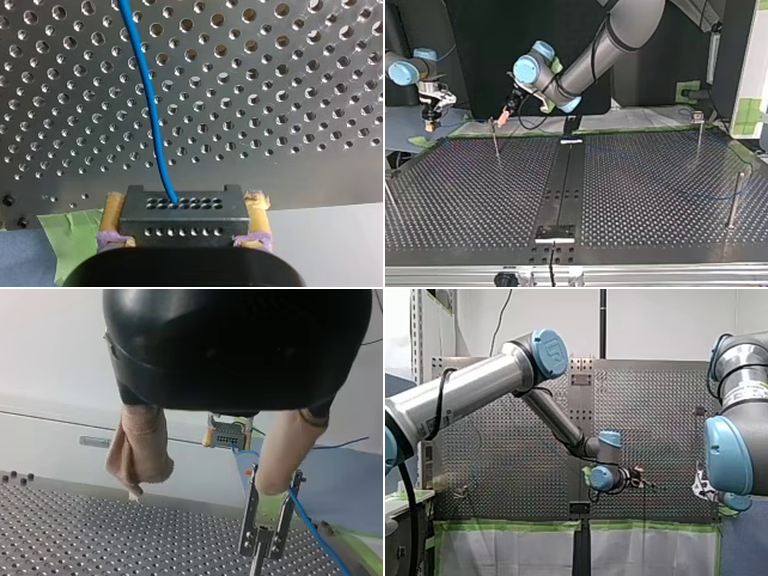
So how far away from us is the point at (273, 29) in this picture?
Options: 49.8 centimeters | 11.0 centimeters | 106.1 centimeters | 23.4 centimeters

23.4 centimeters

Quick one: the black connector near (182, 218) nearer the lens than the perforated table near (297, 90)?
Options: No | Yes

Yes

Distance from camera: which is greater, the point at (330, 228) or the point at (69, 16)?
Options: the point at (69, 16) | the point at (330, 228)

the point at (330, 228)

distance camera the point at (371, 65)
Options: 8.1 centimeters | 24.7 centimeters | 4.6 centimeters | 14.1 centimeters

24.7 centimeters

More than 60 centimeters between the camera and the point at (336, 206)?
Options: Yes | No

No

